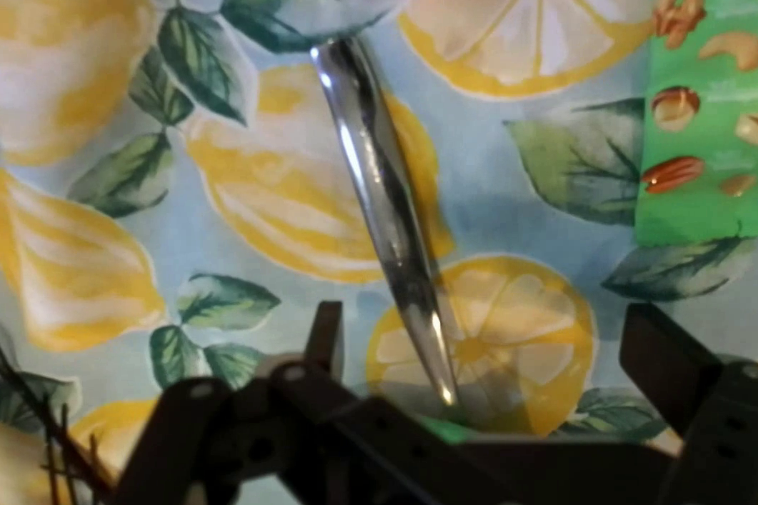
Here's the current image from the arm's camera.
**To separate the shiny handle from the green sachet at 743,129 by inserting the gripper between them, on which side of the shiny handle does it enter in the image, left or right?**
right

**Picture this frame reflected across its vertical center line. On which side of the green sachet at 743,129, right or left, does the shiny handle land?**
right

